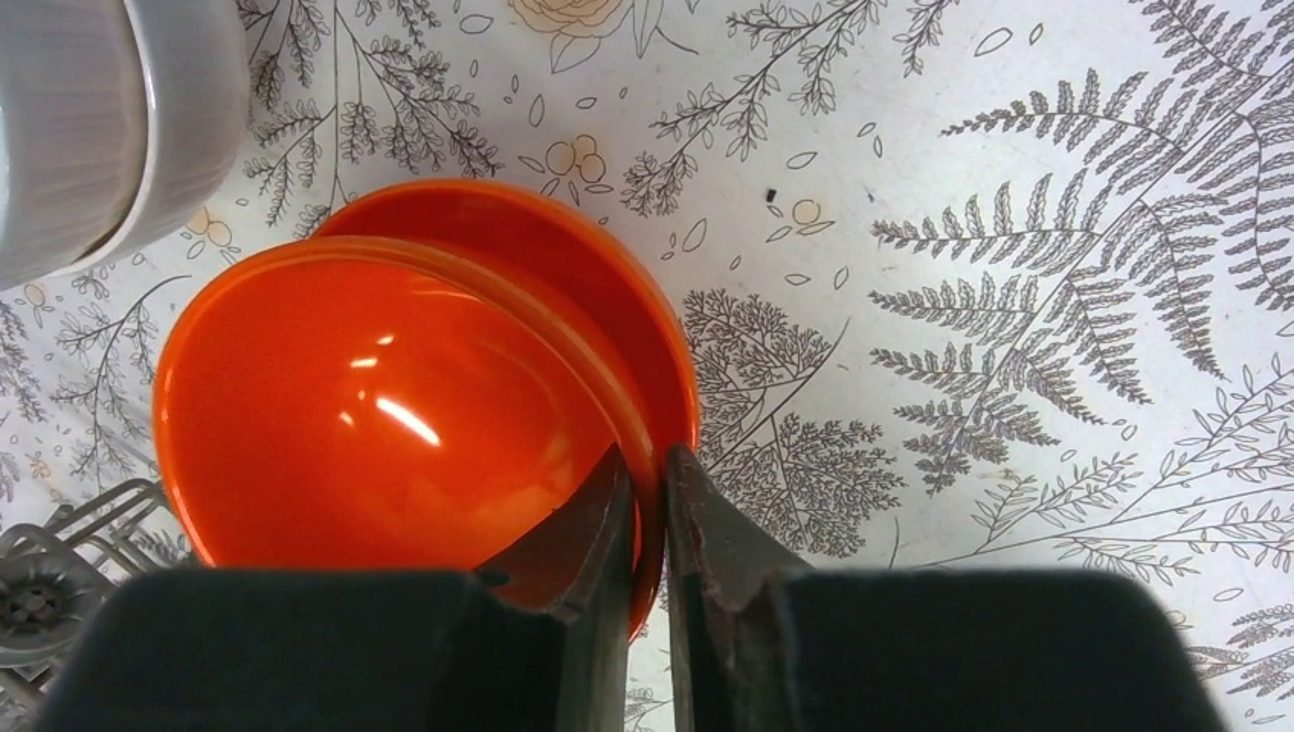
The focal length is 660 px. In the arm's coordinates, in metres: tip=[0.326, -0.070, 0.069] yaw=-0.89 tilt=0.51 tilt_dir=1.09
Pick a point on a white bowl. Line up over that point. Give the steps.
White bowl: at (74, 115)
Going straight down, the gripper lands at: (696, 349)
Gap right in the image ≈ -0.109 m
Gap up in the image ≈ 0.073 m
Image right, in the arm's axes = (cos(yaw), sin(yaw)) = (cos(-0.89), sin(-0.89)) = (0.629, -0.777)
Image up, in the arm's axes = (-sin(yaw), cos(yaw)) = (0.777, 0.629)
Move = gap right × image right + gap up × image up = -0.109 × (0.629, -0.777) + 0.073 × (0.777, 0.629) = (-0.012, 0.131) m
Goal = tip + move = (0.326, -0.070) + (-0.012, 0.131) = (0.314, 0.061) m
Length of the move = √((-0.012)² + 0.131²) = 0.132 m
Already lined up (within 0.02 m)? 0.132 ≥ 0.02, so no
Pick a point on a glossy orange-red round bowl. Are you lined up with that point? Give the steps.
Glossy orange-red round bowl: at (411, 369)
Going straight down, the gripper lands at: (696, 349)
Gap right in the image ≈ -0.068 m
Gap up in the image ≈ 0.009 m (as if seen from straight overhead; perspective puts the point's pixel below the landing spot)
Image right, in the arm's axes = (cos(yaw), sin(yaw)) = (cos(-0.89), sin(-0.89)) = (0.629, -0.777)
Image up, in the arm's axes = (-sin(yaw), cos(yaw)) = (0.777, 0.629)
Move = gap right × image right + gap up × image up = -0.068 × (0.629, -0.777) + 0.009 × (0.777, 0.629) = (-0.036, 0.058) m
Goal = tip + move = (0.326, -0.070) + (-0.036, 0.058) = (0.290, -0.012) m
Length of the move = √((-0.036)² + 0.058²) = 0.068 m
Lined up (within 0.02 m)? 0.068 ≥ 0.02, so no
